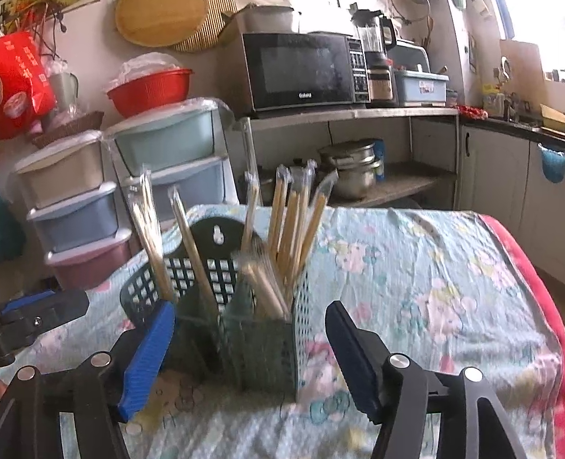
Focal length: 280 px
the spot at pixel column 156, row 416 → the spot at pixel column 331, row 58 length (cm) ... 101.3
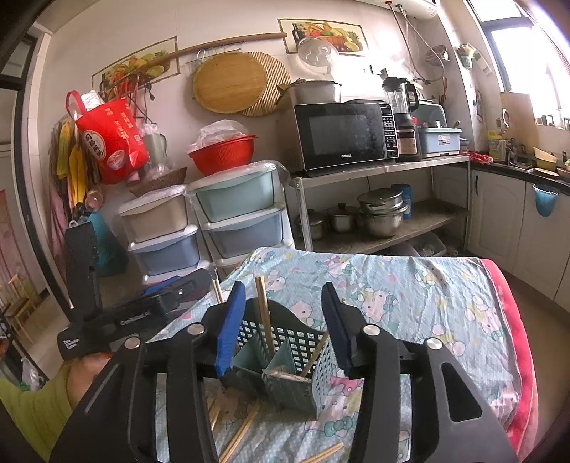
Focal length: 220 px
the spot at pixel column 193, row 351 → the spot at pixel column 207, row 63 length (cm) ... 122.7
